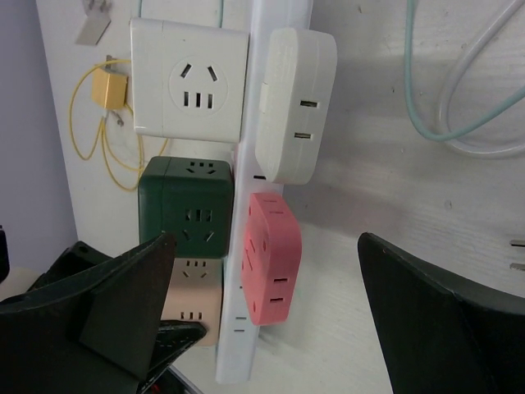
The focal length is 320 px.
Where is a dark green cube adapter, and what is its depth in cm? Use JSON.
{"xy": [184, 193], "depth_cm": 19.1}
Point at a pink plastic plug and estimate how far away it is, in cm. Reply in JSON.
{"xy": [272, 234], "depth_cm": 15.2}
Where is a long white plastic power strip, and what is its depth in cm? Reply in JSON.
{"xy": [271, 14], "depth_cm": 15.0}
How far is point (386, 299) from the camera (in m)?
0.115
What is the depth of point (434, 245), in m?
0.197
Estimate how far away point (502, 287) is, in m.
0.178
